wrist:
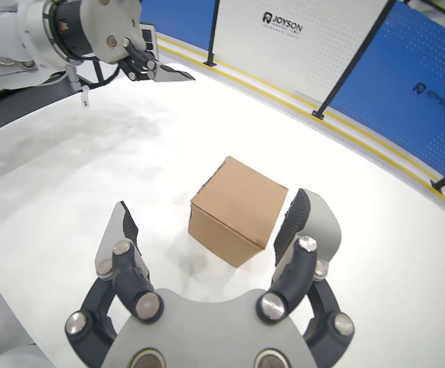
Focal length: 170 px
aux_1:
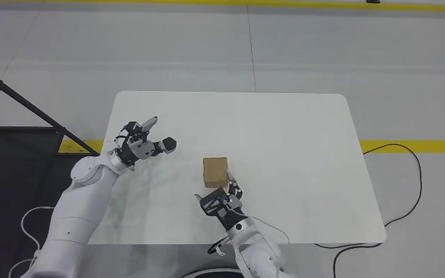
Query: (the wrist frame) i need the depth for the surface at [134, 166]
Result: About 27.8 cm
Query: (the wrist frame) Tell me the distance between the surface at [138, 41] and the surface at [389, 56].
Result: About 201.3 cm
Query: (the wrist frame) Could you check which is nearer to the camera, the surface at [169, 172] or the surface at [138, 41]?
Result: The surface at [138, 41]
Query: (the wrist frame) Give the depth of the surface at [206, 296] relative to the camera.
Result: About 19.0 cm
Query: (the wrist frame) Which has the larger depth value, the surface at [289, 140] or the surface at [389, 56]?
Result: The surface at [389, 56]
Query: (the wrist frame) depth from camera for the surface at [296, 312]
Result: About 19.6 cm
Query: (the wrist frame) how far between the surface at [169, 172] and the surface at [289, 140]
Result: About 29.9 cm
